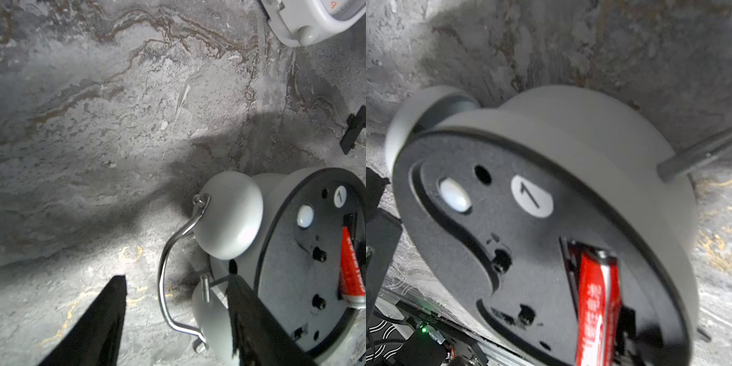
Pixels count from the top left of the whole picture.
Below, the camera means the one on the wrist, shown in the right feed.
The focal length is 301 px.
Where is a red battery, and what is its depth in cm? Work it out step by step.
Position in the image: (593, 313)
Edge pixels: (578, 319), (617, 321)
Span in the image = sqrt((617 - 578)^2 + (321 - 319)^2) = 39 px
Real span ≈ 1.3 cm
Depth = focal length * real span / span in the image = 301 * 1.3 / 39 = 10.0 cm
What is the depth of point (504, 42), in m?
0.118
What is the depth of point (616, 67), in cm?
10.1
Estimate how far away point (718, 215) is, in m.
0.112
